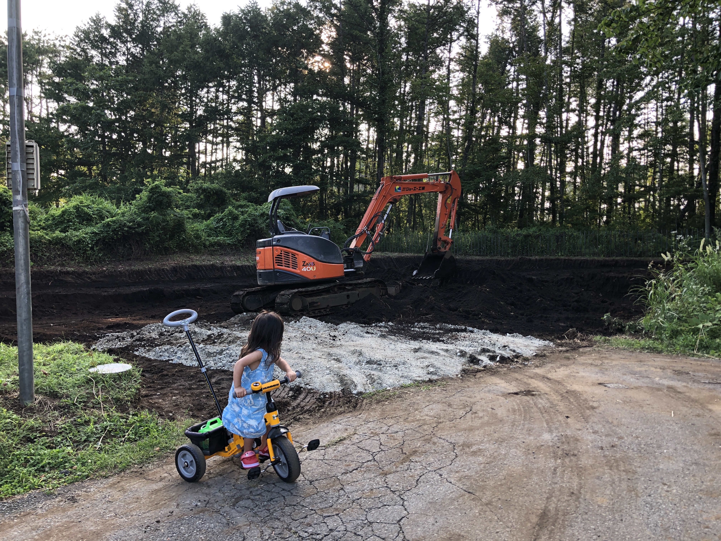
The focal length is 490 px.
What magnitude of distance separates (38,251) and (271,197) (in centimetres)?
912

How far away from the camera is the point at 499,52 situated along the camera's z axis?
1215 inches

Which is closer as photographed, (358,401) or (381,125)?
(358,401)

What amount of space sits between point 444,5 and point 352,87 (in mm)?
6920

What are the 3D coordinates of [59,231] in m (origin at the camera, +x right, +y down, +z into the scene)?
(-9.34, -1.21, 15.34)

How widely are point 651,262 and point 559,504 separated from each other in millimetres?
8310

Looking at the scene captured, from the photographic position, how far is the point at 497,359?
6.87 metres

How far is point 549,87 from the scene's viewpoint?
82.2 ft

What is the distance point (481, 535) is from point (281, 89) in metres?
34.0

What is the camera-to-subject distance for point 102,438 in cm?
416

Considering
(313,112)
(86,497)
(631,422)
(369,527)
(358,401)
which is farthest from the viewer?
(313,112)

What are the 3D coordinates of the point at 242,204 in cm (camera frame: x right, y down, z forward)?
(-534, -300, 2242)

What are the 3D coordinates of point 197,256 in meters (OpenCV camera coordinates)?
(-5.94, -0.52, 18.02)

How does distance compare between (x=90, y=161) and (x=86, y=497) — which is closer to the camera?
(x=86, y=497)

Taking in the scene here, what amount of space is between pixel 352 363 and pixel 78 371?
3122 millimetres

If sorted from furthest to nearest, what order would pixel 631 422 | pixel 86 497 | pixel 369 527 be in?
pixel 631 422 > pixel 86 497 > pixel 369 527

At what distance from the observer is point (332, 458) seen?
3.76 metres

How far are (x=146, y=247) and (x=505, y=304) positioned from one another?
478 inches

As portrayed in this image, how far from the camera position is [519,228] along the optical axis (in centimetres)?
2591

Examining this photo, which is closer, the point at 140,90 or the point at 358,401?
the point at 358,401

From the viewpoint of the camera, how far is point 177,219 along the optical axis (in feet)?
56.6

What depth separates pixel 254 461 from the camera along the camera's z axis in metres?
3.36

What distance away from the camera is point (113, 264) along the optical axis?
15.6 m
